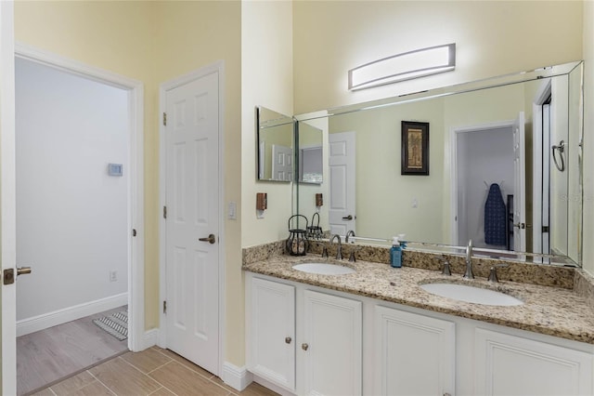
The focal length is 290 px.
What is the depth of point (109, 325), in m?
2.788
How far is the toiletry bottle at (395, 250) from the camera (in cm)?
179.2
